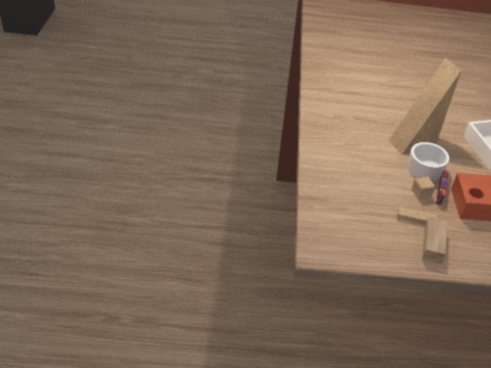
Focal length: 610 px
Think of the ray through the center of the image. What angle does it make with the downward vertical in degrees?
47
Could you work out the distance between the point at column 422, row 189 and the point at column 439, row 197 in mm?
34
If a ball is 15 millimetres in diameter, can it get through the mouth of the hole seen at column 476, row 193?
yes
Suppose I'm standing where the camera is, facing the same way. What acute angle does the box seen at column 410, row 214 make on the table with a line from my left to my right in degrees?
16
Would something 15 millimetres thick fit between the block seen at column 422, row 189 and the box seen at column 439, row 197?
no
